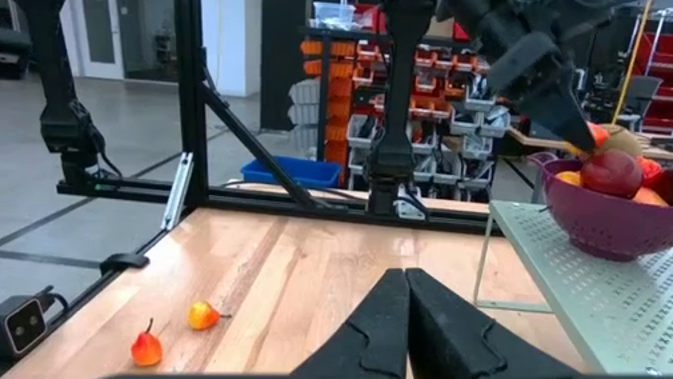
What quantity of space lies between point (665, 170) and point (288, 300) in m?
0.446

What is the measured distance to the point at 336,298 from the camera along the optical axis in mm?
584

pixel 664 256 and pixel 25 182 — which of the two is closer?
pixel 664 256

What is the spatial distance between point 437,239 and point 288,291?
0.324m

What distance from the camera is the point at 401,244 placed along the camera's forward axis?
0.762m

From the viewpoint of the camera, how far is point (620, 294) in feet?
1.096

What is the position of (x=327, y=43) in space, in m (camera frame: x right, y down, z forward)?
(-0.056, -0.963, 2.909)

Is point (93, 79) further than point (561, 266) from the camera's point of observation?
Yes

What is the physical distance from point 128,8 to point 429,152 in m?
4.490

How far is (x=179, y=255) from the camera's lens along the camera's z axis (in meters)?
0.681

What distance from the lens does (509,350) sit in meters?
0.062

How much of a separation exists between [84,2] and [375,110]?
4.328 metres

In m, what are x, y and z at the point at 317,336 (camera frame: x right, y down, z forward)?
(-0.022, 0.174, 0.503)

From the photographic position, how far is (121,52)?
543.7cm

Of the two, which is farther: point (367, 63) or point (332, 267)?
point (367, 63)

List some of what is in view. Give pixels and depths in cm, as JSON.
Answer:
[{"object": "purple bowl", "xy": [619, 230], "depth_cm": 35.6}]

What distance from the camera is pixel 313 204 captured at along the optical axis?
855 mm

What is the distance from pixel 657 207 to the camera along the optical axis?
13.08 inches
